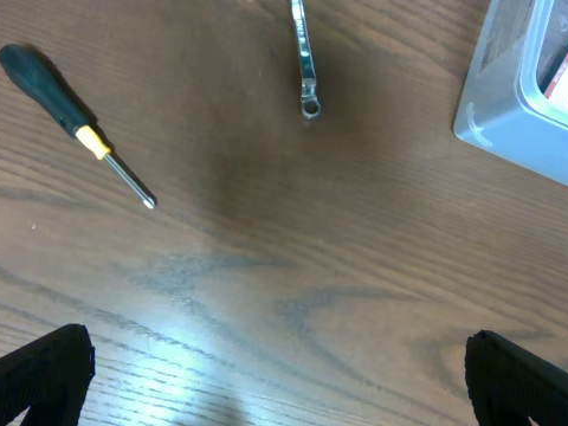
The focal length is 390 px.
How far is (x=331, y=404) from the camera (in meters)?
0.28

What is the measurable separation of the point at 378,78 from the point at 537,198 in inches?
6.58

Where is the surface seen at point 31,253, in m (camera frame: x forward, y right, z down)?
(0.265, -0.177, 0.029)

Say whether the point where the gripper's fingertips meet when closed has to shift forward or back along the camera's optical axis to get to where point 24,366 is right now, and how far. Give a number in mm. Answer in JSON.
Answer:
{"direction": "back", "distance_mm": 24}

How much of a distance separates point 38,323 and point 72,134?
134 millimetres

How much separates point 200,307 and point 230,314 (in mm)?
22

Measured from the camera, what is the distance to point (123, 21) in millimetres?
288

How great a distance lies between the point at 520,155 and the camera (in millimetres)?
294

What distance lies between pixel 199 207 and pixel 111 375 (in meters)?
0.13

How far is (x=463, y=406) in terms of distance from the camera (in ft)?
0.97

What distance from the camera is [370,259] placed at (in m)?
0.30

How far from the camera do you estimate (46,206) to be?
0.27m

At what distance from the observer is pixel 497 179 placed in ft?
1.04

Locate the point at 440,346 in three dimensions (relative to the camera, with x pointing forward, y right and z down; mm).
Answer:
(299, 122, 104)

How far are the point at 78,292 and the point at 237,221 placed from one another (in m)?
0.12

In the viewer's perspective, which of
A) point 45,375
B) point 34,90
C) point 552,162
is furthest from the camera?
point 552,162

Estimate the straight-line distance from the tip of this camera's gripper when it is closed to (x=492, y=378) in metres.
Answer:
0.05

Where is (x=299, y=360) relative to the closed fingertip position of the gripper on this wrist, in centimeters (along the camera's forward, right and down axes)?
(18.8, 1.4, 7.5)

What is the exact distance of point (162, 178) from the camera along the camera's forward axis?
0.28m

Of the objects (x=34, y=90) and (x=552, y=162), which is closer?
(x=34, y=90)

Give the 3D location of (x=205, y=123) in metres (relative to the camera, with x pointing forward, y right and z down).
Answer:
(0.289, -0.059, -0.067)

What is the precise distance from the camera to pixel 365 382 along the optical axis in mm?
288

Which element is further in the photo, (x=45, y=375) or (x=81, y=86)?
(x=81, y=86)

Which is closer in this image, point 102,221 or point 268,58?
point 102,221

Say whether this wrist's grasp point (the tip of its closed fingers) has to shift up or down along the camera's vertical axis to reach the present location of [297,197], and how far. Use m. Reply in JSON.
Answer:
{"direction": "up", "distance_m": 0.046}

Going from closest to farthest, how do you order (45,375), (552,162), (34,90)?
1. (45,375)
2. (34,90)
3. (552,162)

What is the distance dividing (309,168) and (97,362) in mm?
206
